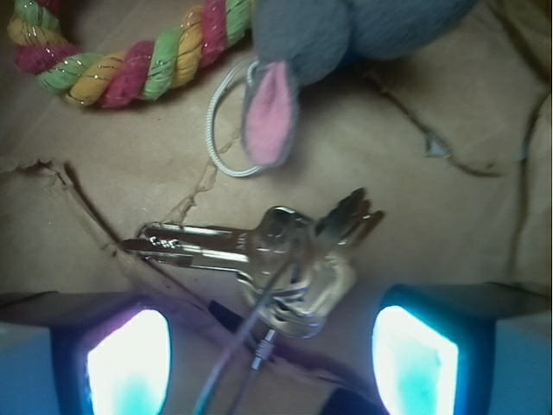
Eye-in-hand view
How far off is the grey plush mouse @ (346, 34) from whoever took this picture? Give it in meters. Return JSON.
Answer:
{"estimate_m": 0.063}
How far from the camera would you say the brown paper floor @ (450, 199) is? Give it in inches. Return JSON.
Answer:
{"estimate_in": 4.0}
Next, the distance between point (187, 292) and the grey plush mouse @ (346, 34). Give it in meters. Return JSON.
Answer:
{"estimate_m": 0.084}
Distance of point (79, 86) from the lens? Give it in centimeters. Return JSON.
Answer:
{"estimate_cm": 8.4}
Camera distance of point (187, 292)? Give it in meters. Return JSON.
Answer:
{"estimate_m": 0.090}
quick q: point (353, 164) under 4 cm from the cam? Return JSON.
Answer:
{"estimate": false}
